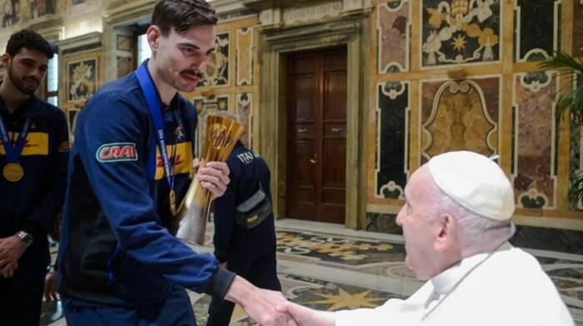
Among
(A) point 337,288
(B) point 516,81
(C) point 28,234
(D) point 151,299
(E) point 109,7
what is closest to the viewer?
(D) point 151,299

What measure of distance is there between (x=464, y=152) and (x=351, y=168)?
6869mm

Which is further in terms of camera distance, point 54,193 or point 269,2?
point 269,2

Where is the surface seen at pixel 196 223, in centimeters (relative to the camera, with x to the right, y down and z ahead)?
(-32, 20, 186)

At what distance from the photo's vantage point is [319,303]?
450 cm

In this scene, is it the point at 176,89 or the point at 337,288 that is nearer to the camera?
the point at 176,89

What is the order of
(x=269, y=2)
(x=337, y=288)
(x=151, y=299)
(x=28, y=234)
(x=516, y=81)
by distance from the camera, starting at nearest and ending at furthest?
(x=151, y=299) → (x=28, y=234) → (x=337, y=288) → (x=516, y=81) → (x=269, y=2)

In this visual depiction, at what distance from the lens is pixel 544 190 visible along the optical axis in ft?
22.4

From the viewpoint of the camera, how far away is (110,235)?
1.71 meters

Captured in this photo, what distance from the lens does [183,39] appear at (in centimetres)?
177

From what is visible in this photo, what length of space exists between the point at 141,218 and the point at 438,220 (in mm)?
816

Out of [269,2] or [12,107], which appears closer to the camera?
[12,107]

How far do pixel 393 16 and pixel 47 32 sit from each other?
9982 mm

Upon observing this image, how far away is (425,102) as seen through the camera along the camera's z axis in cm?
772

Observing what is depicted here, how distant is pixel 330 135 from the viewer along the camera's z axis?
9.04 m

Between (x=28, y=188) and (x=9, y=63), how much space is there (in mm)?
656

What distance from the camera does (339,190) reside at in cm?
895

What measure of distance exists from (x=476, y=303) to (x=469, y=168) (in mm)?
352

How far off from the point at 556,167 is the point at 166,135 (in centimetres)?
607

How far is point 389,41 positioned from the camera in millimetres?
8055

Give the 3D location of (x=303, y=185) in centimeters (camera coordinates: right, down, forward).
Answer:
(20, 37, 943)

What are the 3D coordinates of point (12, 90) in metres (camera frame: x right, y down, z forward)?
(-1.44, -0.37, 2.86)

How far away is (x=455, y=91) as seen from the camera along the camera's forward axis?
745 cm
